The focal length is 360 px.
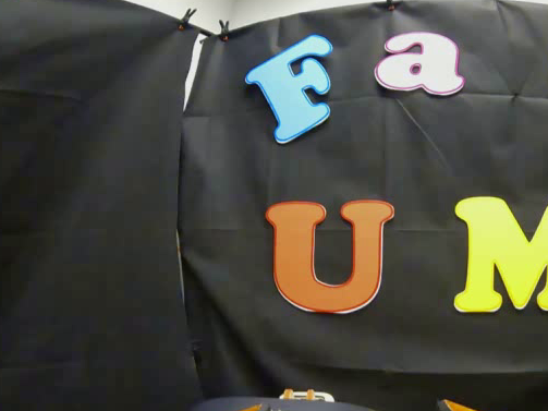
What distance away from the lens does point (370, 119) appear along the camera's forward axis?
0.80 metres

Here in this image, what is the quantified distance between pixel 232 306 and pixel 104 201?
0.45 meters

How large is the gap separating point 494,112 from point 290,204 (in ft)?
1.79

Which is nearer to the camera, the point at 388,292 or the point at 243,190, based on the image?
the point at 388,292

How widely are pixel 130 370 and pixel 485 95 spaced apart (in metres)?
1.15

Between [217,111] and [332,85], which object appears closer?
[332,85]

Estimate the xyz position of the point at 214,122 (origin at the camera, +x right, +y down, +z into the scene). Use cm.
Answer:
(-18.2, -27.2, 98.1)

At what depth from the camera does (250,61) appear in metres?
0.98

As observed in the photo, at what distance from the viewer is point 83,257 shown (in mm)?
731

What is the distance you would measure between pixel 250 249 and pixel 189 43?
776 millimetres

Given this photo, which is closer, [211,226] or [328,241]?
[328,241]

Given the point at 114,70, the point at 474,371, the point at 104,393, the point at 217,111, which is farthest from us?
the point at 217,111

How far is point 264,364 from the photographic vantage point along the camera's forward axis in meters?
0.80

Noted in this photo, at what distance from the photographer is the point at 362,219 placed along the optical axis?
2.512ft

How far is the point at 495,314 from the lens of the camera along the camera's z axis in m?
0.60

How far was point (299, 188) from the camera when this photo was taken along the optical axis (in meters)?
0.85

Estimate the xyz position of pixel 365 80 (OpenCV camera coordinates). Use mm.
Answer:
(211, -371, 820)

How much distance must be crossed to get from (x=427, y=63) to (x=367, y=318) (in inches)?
28.31

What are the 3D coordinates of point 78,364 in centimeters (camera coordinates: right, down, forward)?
(-49.3, 37.9, 65.1)

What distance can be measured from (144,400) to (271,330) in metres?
0.42

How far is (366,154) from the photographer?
79.1 centimetres

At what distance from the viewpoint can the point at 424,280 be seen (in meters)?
0.68

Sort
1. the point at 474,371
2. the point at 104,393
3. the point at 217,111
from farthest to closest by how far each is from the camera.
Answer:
the point at 217,111 → the point at 104,393 → the point at 474,371
